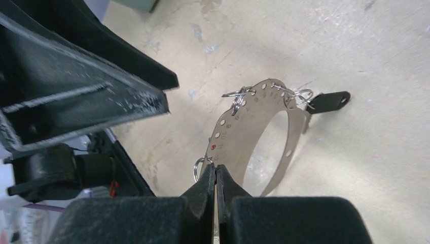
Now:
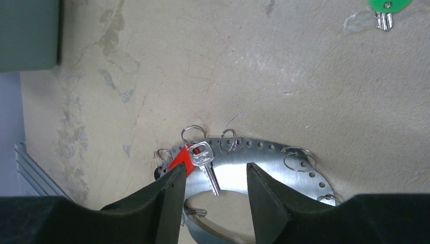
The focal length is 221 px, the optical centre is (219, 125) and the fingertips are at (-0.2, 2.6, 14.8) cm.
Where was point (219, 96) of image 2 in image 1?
[300, 64]
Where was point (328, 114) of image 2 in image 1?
[391, 93]
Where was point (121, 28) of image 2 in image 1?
out of view
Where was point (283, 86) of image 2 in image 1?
[360, 66]
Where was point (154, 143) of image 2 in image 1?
[222, 92]
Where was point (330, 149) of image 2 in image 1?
[384, 120]
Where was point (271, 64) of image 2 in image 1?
[354, 47]
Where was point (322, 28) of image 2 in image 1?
[408, 28]
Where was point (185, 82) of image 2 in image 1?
[273, 47]
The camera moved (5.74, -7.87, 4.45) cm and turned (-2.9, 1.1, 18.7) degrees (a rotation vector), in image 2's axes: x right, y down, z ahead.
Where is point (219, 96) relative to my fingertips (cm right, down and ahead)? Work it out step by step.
In image 1: (300, 64)
Lens distortion: small
With the camera's turn undone = (300, 64) rotated by (2.9, -1.1, -18.7) degrees = (271, 30)
Parallax in y = 30 - 96 = -66 px
Pixels from centre = 30 - 125 = -95 px
Depth = (focal length * move down - pixels from centre * move ahead) / parallax = (221 * (-7.87) - (-95) * 4.45) / (-66) = (-1739.27 - (-422.75)) / (-66) = -1316.52 / (-66) = 19.9 cm
Right of the camera = (x - centre x) * depth / focal length = (219 - 219) * 19.9 / 221 = 0.0 cm
Down from the camera = (y - centre y) * depth / focal length = (96 - 125) * 19.9 / 221 = -2.6 cm
From the fingertips = (right, down, depth) - fingertips = (0.0, -2.6, 19.9) - (-0.2, 2.6, 14.8) = (0.2, -5.2, 5.1) cm
Is that point where the fingertips would close? no
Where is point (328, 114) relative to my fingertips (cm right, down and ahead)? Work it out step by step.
In image 1: (391, 93)
Lens distortion: small
With the camera's turn undone = (391, 93) rotated by (2.9, -1.1, -18.7) degrees = (366, 29)
Parallax in y = 29 - 114 = -85 px
Pixels from centre = 29 - 125 = -96 px
Depth = (focal length * move down - pixels from centre * move ahead) / parallax = (221 * (-7.87) - (-96) * 4.45) / (-85) = (-1739.27 - (-427.2)) / (-85) = -1312.07 / (-85) = 15.4 cm
Right of the camera = (x - centre x) * depth / focal length = (328 - 219) * 15.4 / 221 = 7.6 cm
Down from the camera = (y - centre y) * depth / focal length = (114 - 125) * 15.4 / 221 = -0.8 cm
From the fingertips = (right, down, depth) - fingertips = (7.6, -0.8, 15.4) - (-0.2, 2.6, 14.8) = (7.8, -3.4, 0.6) cm
Is that point where the fingertips would close? no
